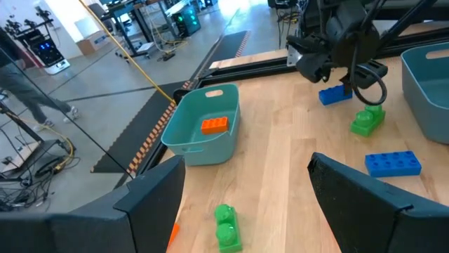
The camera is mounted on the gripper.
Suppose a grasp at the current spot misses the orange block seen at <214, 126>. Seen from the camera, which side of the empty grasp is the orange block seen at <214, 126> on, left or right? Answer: left
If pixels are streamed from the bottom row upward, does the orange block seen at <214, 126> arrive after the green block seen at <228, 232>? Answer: yes
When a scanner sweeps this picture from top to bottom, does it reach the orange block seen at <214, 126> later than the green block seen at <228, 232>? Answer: no
